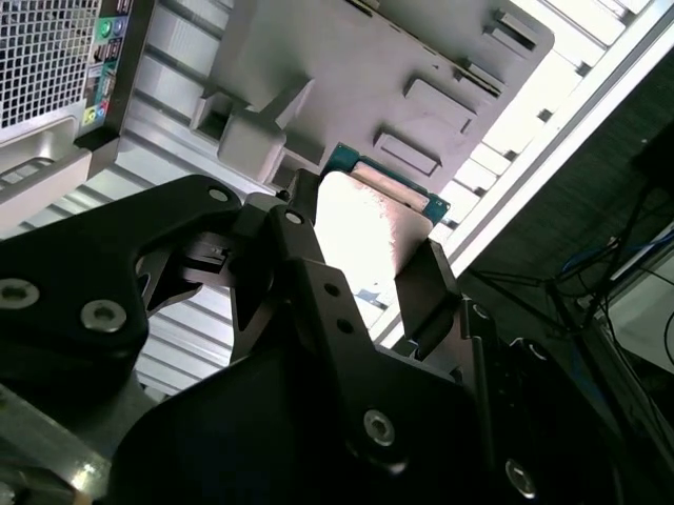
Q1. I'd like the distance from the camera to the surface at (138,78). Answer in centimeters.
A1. Looks like 34.7 centimeters.

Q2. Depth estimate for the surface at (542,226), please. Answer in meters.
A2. It's roughly 1.291 meters from the lens.

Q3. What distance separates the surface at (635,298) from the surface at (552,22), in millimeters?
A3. My estimate is 1219 millimeters.

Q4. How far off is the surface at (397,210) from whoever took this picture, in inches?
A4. 5.7 inches.

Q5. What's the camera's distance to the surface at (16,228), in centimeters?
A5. 44.0 centimeters.

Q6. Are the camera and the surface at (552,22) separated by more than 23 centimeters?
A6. yes

